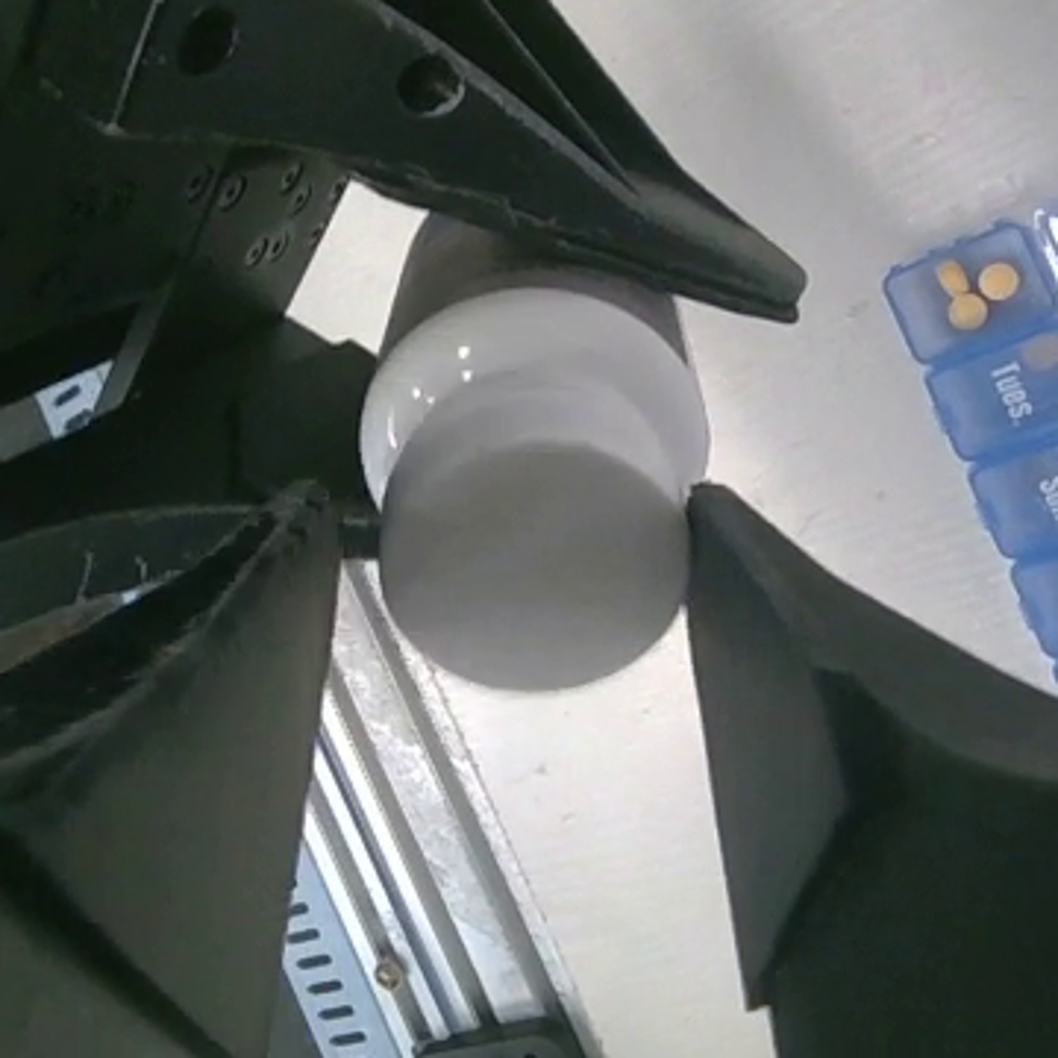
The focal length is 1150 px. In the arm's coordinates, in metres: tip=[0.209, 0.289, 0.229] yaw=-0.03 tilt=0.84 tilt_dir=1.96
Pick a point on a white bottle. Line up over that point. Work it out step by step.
White bottle: pixel (533, 424)
Going straight down, the gripper lands at: (510, 502)
Offset right in the image ~ 0.008 m
Offset up in the image ~ 0.012 m
Image right, in the arm's axes = (cos(yaw), sin(yaw)) = (cos(-0.03), sin(-0.03)) = (1.000, -0.030)
Image up, in the arm's axes = (-sin(yaw), cos(yaw)) = (0.030, 1.000)
Move = offset right * image right + offset up * image up = 0.008 * (1.000, -0.030) + 0.012 * (0.030, 1.000) = (0.008, 0.012) m
Target = tip + move = (0.209, 0.289) + (0.008, 0.012) = (0.217, 0.301) m
Length of the move = sqrt(0.008**2 + 0.012**2) = 0.014 m
Lined up before the move (within 0.02 m)? 0.014 < 0.02, so yes
